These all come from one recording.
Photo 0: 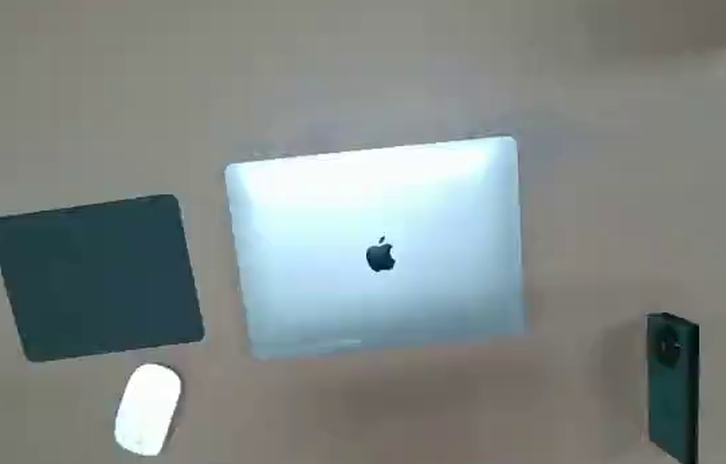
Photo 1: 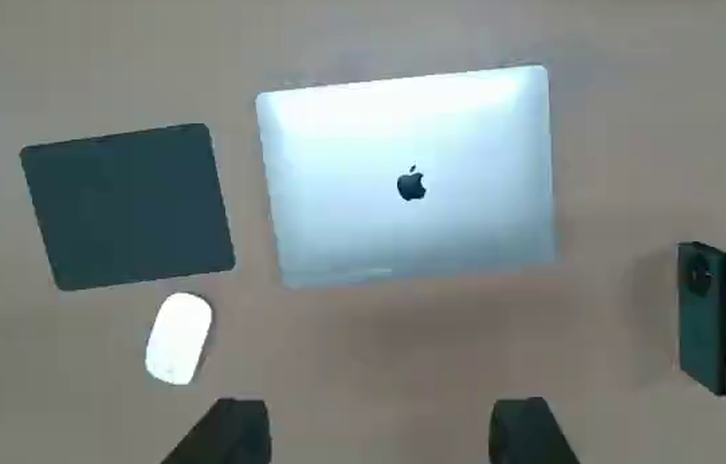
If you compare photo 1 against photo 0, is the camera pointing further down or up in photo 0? up
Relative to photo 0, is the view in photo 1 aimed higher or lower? lower
